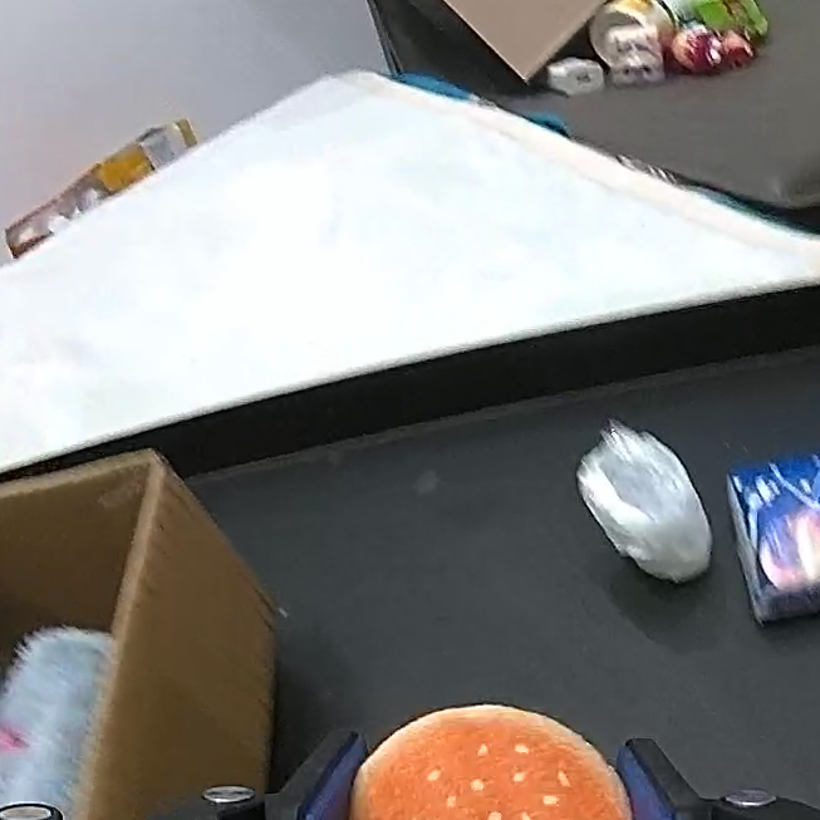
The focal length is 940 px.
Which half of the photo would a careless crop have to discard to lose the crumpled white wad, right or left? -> right
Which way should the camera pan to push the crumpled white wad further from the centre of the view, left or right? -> left
